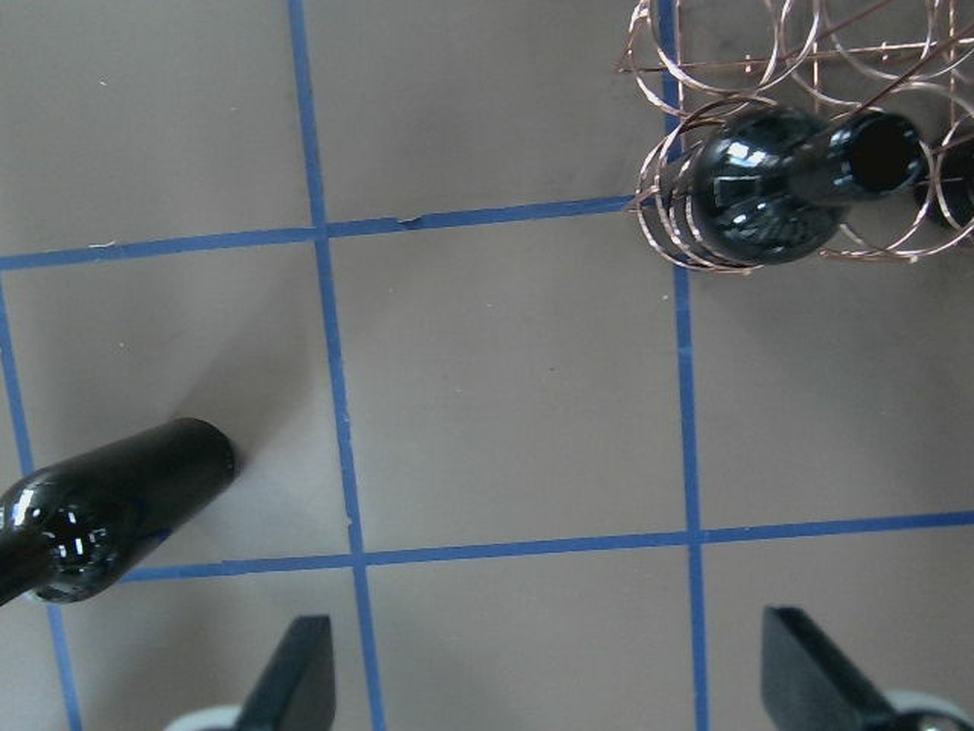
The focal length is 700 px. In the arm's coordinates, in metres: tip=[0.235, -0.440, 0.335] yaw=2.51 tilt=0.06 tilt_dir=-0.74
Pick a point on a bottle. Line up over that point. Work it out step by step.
Bottle: pixel (89, 513)
Where the gripper would land: (535, 405)
Error right in the image ~ -0.224 m
Error up in the image ~ -0.030 m
Image right, in the arm's axes = (cos(yaw), sin(yaw)) = (cos(2.51), sin(2.51)) = (-0.807, 0.590)
Image up, in the arm's axes = (-sin(yaw), cos(yaw)) = (-0.590, -0.807)
Move = error right * image right + error up * image up = -0.224 * (-0.807, 0.590) + (-0.030) * (-0.590, -0.807) = (0.198, -0.108) m
Goal = tip + move = (0.235, -0.440) + (0.198, -0.108) = (0.433, -0.548) m
Length of the move = sqrt(0.198**2 + (-0.108)**2) = 0.226 m
Lined up before moving (within 0.02 m)? 0.226 >= 0.02, so no
